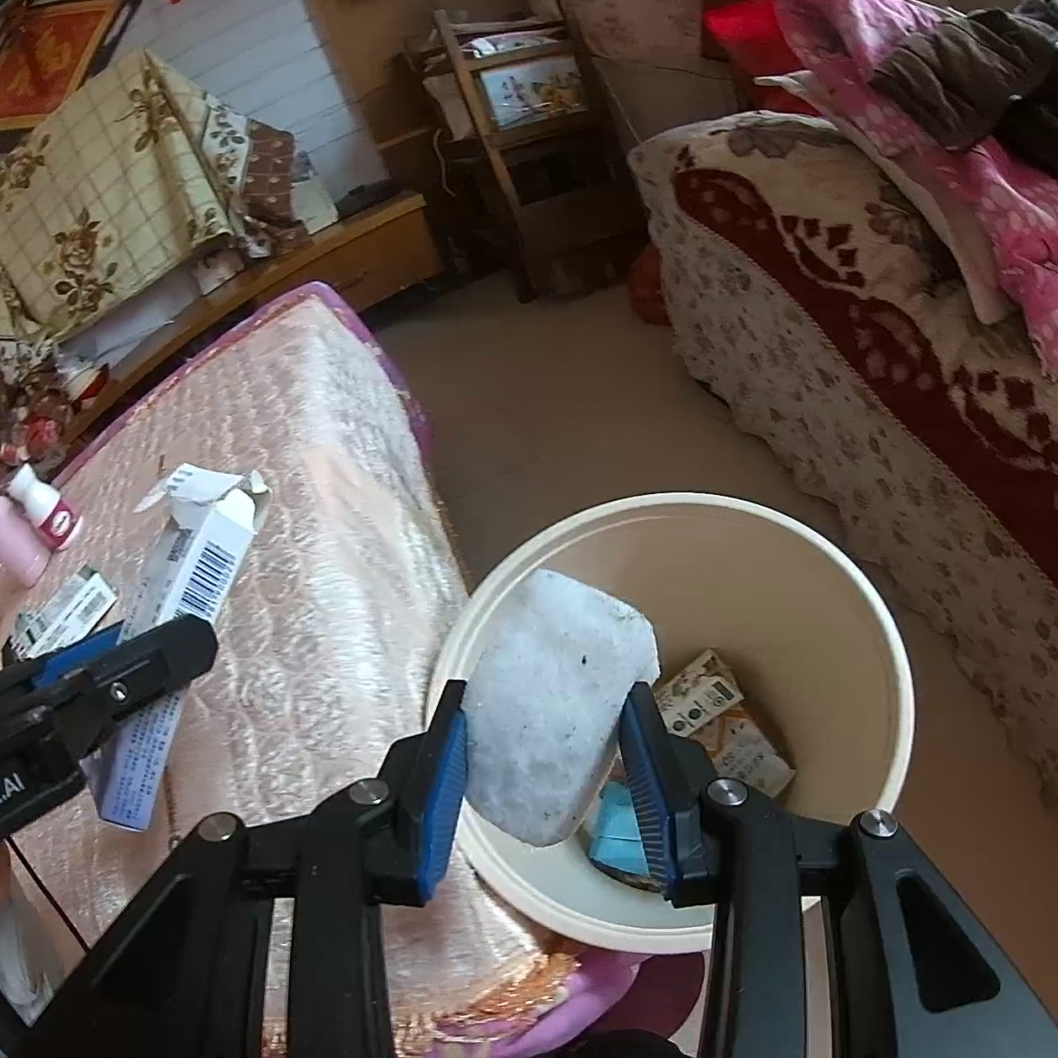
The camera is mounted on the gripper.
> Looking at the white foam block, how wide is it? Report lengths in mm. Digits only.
33
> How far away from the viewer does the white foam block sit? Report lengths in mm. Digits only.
106
